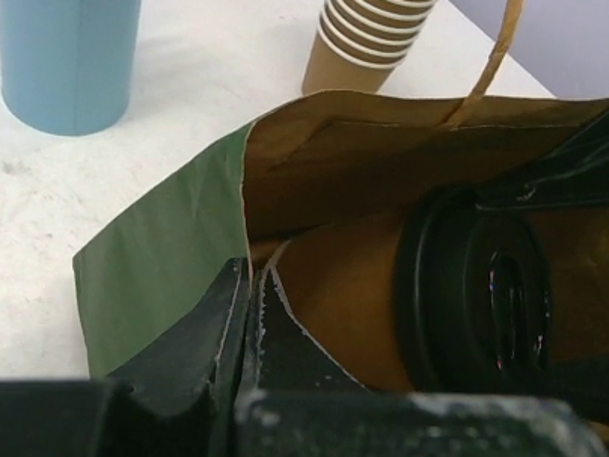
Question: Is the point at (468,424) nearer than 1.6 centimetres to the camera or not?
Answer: No.

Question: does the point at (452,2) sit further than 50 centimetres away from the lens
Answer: Yes.

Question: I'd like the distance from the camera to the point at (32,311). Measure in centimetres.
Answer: 38.5 centimetres.

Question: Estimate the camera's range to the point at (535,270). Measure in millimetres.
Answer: 234 millimetres.

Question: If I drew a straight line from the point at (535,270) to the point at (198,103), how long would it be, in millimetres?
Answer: 385 millimetres.

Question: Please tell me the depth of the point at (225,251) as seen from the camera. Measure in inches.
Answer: 5.7 inches.

